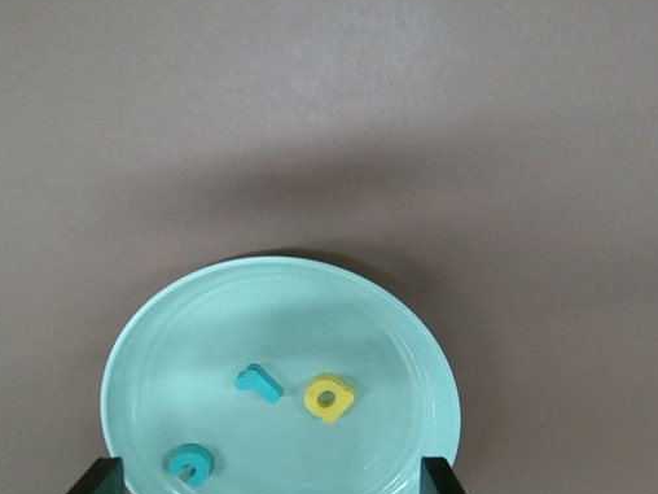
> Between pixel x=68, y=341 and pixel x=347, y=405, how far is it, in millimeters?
165 mm.
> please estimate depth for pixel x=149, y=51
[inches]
9.6 in.
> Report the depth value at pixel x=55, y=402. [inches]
11.4 in.
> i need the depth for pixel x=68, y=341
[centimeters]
28.0 cm.
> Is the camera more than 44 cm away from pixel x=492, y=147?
Nope.
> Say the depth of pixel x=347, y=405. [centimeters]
27.7 cm.
